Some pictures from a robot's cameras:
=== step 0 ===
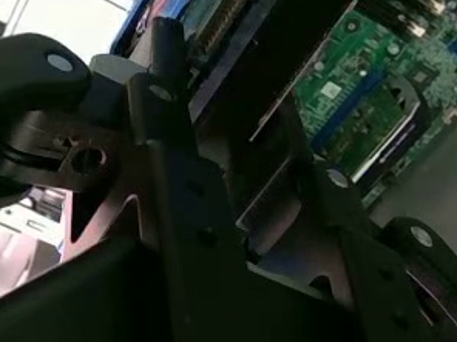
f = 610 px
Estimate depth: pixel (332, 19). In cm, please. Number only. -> 13.0
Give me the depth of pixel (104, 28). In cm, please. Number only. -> 29.8
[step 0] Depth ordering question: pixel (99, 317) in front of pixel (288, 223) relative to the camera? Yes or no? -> Yes.
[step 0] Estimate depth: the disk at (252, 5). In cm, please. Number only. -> 13.0
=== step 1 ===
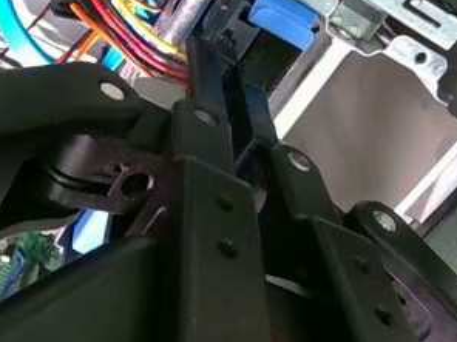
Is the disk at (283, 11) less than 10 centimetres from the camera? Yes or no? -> No.
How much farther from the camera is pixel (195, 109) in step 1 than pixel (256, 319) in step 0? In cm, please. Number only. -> 4.5
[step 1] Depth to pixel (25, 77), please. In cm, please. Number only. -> 9.9
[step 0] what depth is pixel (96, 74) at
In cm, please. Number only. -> 11.5
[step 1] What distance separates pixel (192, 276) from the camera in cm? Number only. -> 7.6
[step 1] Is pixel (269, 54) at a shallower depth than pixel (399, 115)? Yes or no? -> Yes.
